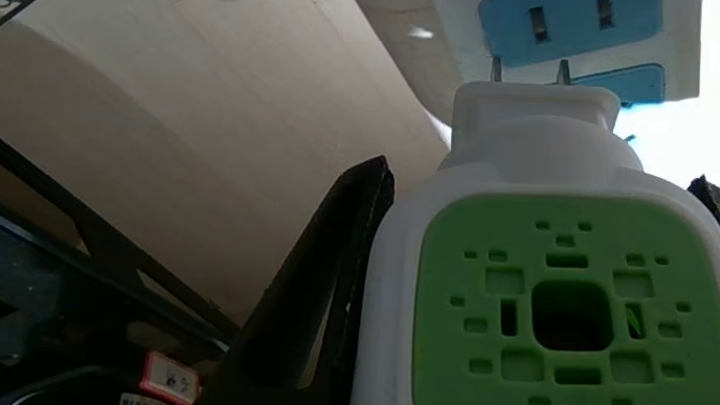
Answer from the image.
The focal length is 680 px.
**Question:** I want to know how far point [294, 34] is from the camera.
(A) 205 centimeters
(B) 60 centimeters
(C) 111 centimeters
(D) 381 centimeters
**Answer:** C

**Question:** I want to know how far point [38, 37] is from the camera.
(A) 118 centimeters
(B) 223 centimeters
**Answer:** A

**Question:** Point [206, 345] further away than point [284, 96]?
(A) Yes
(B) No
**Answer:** B

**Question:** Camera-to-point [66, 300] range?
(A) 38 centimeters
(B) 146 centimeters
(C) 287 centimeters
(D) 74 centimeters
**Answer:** A

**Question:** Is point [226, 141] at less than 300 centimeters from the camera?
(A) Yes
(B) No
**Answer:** A

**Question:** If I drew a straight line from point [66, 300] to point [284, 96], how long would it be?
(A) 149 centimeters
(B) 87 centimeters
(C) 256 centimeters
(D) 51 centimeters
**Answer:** B

